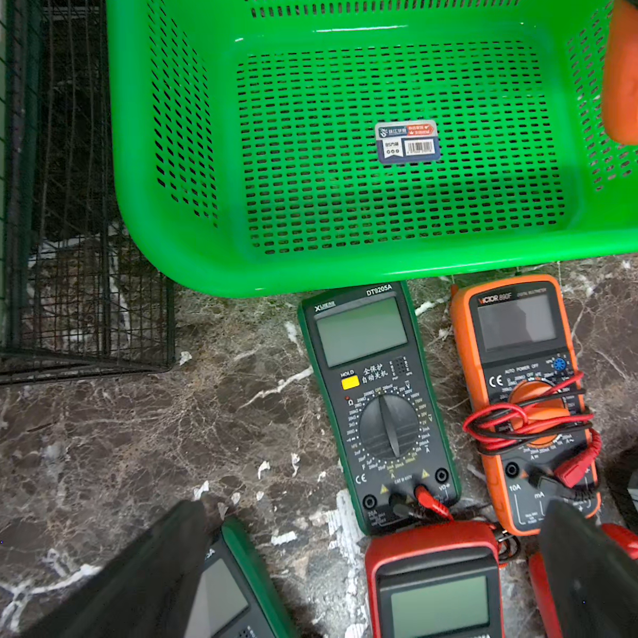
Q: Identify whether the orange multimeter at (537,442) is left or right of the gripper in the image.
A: right
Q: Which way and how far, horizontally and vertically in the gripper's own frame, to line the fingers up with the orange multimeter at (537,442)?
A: 11.8 centimetres right; 10.1 centimetres down
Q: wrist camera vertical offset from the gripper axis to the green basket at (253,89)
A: 11.3 centimetres up
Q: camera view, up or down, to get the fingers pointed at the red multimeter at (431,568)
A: down
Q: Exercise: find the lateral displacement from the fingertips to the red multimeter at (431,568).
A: 3.8 centimetres right
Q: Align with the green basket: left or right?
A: left
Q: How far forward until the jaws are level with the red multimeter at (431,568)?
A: 7.2 centimetres
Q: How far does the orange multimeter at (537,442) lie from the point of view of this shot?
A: 25.4 centimetres
